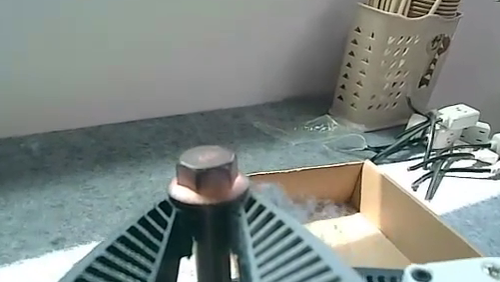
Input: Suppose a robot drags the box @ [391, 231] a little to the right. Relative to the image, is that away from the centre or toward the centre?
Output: away from the centre
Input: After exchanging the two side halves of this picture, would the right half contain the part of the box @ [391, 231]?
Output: no
